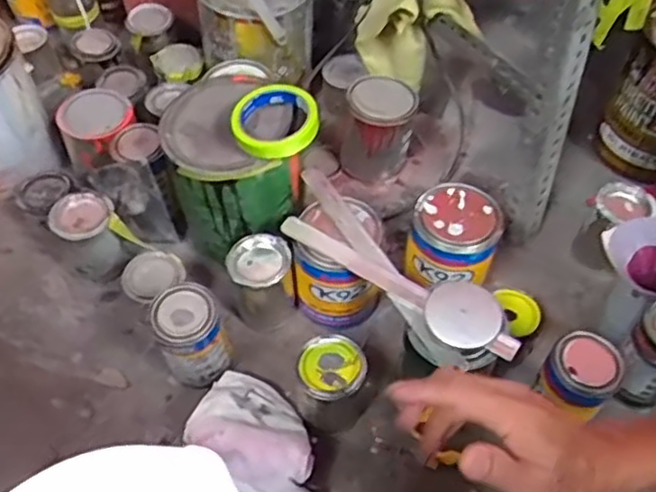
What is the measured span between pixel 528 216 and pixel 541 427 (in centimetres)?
47.1

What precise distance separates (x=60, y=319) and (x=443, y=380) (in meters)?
0.566

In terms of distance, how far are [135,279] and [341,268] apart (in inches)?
10.14

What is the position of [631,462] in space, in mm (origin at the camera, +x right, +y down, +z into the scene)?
(192, 137, 431)

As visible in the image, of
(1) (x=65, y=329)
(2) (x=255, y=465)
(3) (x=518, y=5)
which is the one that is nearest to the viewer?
(2) (x=255, y=465)

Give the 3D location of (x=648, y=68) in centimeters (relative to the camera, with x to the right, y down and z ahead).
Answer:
(37.3, -20.6, 79.3)

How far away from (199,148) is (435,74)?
386mm

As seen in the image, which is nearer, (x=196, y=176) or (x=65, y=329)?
(x=196, y=176)

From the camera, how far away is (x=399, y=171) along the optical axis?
37.30 inches

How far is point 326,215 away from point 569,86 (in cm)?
29.4

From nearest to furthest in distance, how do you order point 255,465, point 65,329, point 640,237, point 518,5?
point 255,465 < point 640,237 < point 65,329 < point 518,5

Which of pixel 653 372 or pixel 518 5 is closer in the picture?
pixel 653 372

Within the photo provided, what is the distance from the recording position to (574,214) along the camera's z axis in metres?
0.900

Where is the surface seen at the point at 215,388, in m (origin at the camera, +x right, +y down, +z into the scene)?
(-0.123, 0.157, 0.748)

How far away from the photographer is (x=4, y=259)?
89.3 centimetres

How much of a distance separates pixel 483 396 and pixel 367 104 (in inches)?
19.93

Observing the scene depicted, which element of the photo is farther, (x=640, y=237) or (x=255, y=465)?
(x=640, y=237)

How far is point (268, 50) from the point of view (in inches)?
35.28

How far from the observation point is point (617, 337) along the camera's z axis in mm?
764

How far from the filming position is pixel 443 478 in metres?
0.731

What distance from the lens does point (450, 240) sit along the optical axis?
74.8 cm

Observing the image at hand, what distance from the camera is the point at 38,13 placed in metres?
1.083

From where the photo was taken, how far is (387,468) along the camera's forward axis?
74.4 cm
